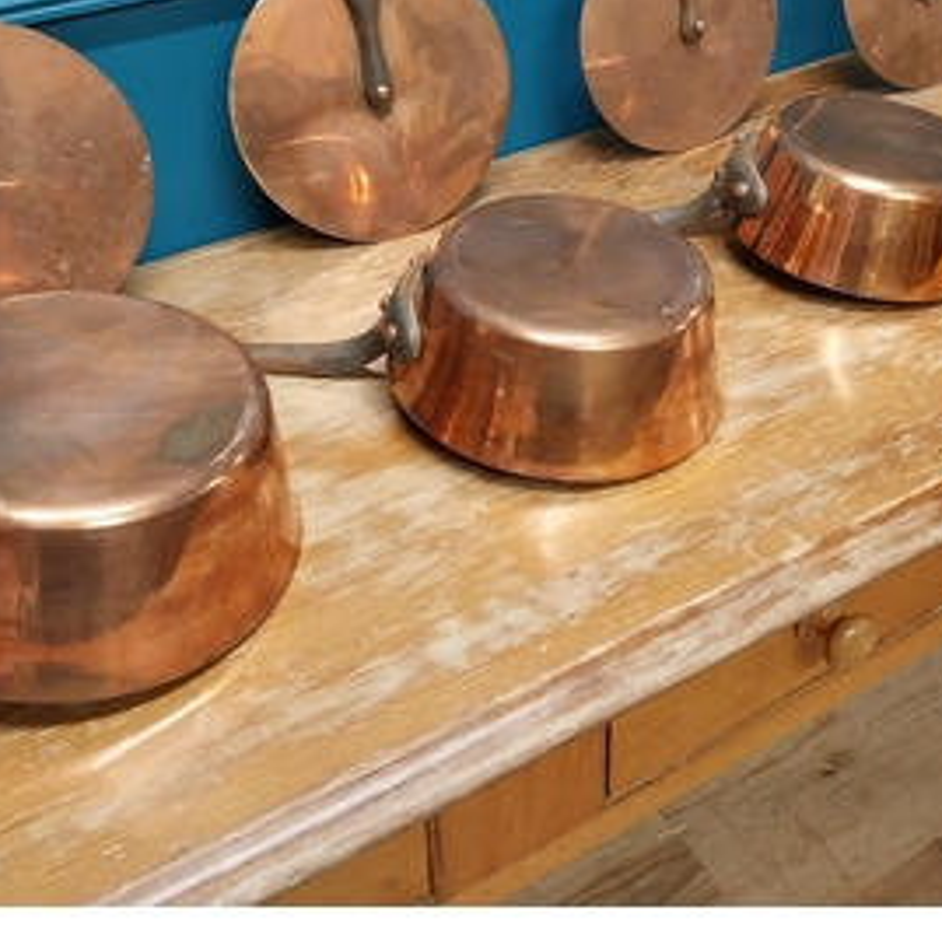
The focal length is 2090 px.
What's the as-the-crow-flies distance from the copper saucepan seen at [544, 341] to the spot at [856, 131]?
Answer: 34.8 centimetres
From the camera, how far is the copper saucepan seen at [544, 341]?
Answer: 119.3 centimetres
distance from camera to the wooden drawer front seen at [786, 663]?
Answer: 125.7 centimetres
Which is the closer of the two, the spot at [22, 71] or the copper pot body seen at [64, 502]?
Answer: the copper pot body seen at [64, 502]
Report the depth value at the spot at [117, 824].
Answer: 104.9 centimetres
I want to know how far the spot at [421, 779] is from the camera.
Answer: 107.9 centimetres
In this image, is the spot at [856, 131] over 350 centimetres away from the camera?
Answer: no
